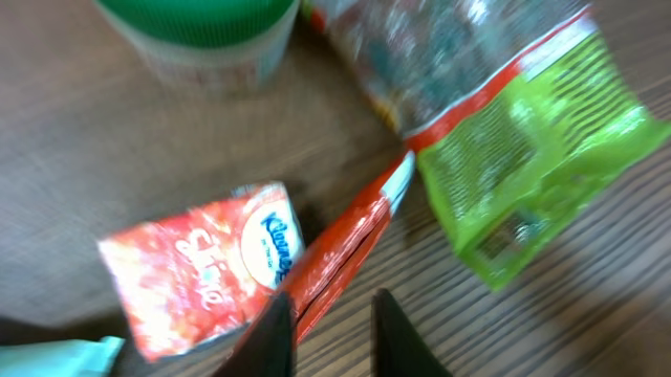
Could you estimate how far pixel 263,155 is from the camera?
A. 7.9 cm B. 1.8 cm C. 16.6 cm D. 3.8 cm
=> C.
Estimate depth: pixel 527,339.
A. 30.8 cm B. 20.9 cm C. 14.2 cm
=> B.
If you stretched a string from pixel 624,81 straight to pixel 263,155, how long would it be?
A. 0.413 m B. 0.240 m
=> B.
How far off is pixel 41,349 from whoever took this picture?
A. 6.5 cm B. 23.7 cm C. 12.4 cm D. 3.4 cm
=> C.
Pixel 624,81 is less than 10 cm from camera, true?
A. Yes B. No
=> B.
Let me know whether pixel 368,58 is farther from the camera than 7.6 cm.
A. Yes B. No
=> A.
